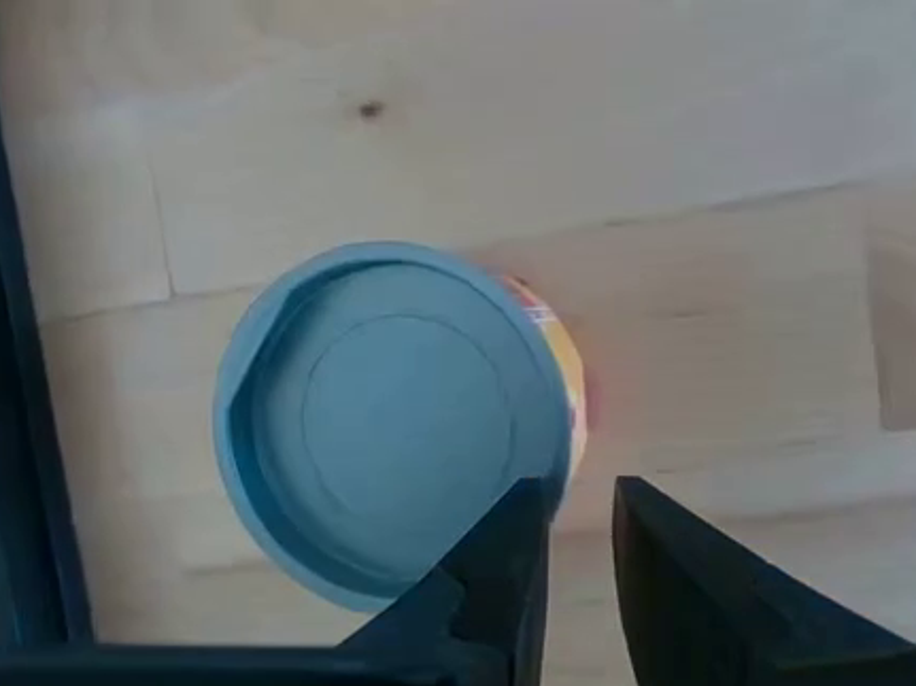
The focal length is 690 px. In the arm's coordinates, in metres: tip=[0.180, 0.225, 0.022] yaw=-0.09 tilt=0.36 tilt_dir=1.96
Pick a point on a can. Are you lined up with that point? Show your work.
Can: pixel (402, 402)
Where the gripper would land: (586, 475)
Gap right in the picture ≈ -0.030 m
Gap up in the picture ≈ 0.016 m
Picture right, in the arm's axes = (cos(yaw), sin(yaw)) = (cos(-0.09), sin(-0.09)) = (0.996, -0.090)
Picture up, in the arm's axes = (-sin(yaw), cos(yaw)) = (0.090, 0.996)
Move = gap right × picture right + gap up × picture up = -0.030 × (0.996, -0.090) + 0.016 × (0.090, 0.996) = (-0.028, 0.019) m
New position = tip + move = (0.180, 0.225) + (-0.028, 0.019) = (0.152, 0.244) m
Distance to move = √((-0.028)² + 0.019²) = 0.034 m
Lined up (within 0.02 m)? 0.034 ≥ 0.02, so no
